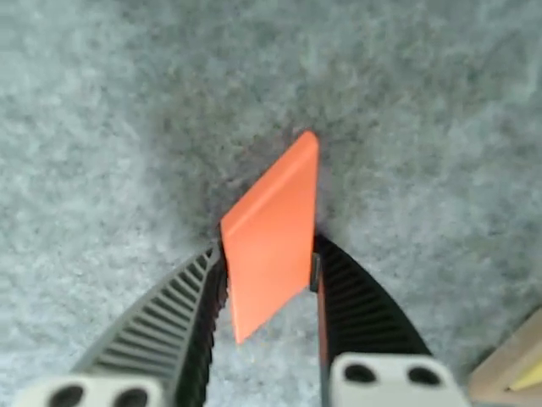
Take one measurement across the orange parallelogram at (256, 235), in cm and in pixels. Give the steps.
Real size ≈ 2.6 cm
Endpoints: (221, 233), (313, 239)
Size in pixels = √((313 − 221)² + (239 − 233)²) = 92 px
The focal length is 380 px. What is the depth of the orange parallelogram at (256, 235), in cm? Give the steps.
Depth = focal length × real size / size in pixels = 380 × 2.6 / 92 = 10.7 cm
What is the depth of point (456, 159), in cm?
10.4
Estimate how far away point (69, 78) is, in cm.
8.2
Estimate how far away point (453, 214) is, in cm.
11.5
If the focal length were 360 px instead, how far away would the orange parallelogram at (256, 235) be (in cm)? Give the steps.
Depth = focal length × real size / size in pixels = 360 × 2.6 / 92 = 10.2 cm
